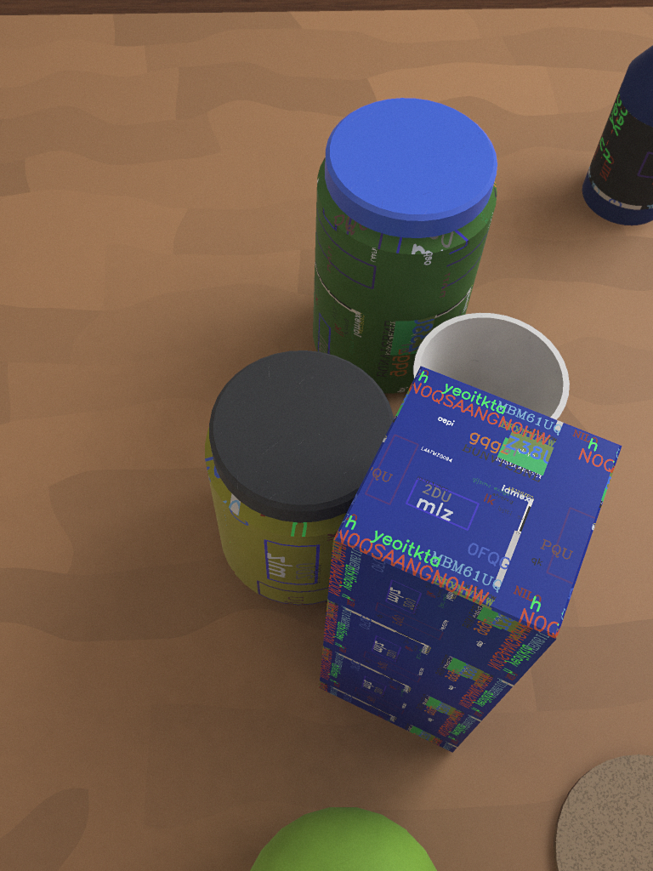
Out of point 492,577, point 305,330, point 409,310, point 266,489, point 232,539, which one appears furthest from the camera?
point 305,330

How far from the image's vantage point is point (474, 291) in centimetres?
54.9

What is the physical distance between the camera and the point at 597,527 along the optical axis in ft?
1.541

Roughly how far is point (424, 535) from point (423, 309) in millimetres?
200

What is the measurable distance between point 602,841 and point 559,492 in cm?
21.2

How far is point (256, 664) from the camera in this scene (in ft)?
1.402

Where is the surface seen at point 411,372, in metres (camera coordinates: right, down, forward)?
(0.048, -0.036, 0.485)

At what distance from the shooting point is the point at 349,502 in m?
0.351

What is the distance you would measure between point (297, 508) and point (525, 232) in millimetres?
318

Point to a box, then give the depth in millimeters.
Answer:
(458, 556), 256 millimeters

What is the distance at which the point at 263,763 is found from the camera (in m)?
0.404

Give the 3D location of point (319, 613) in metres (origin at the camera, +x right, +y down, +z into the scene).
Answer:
(-0.004, 0.092, 0.441)

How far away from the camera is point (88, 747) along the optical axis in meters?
0.406

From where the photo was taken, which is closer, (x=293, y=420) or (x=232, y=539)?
(x=293, y=420)

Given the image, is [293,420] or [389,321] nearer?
[293,420]

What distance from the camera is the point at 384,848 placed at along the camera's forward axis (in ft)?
1.070

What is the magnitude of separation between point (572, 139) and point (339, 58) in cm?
18.8

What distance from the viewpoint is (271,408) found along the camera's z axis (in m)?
0.367
